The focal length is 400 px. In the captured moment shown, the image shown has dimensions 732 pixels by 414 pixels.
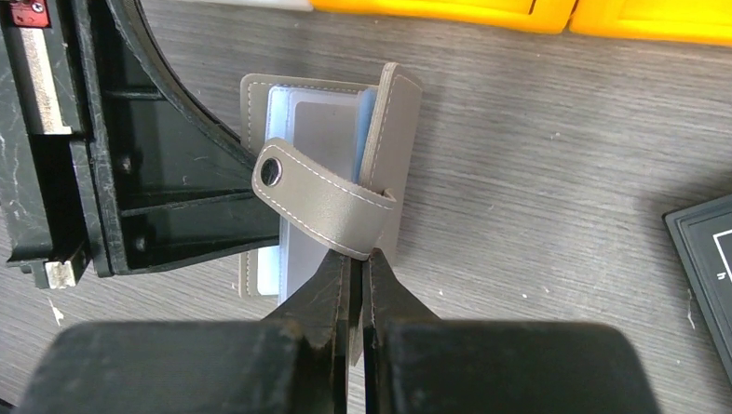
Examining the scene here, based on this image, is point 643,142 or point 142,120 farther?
point 643,142

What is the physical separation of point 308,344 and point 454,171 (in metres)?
0.190

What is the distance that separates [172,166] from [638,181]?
0.689ft

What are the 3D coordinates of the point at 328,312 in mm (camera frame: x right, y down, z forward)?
(-8, 22, 84)

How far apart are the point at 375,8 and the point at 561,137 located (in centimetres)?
11.2

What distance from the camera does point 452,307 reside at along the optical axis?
22.8 centimetres

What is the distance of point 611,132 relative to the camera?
0.197m

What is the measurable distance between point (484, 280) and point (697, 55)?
0.479 ft

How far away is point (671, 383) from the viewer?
201 mm

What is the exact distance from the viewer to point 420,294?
23.3 centimetres

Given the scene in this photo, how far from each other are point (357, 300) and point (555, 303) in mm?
151

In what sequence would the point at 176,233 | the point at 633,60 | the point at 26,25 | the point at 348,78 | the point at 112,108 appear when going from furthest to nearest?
the point at 348,78 > the point at 633,60 > the point at 176,233 > the point at 112,108 > the point at 26,25

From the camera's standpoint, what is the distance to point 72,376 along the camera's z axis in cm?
3.1

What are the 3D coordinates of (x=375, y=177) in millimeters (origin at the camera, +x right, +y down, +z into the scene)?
(3, -10, 131)

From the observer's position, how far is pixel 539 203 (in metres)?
0.210

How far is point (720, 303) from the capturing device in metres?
0.175

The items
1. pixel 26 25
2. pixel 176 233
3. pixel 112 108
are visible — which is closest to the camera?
pixel 26 25

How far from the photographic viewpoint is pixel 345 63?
0.230m

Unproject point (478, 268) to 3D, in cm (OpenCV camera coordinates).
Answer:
(6.2, 3.4, 22.2)

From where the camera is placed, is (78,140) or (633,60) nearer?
(78,140)

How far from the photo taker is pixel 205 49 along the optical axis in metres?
0.254

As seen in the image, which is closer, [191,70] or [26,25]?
[26,25]

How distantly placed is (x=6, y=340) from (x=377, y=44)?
1.264 feet
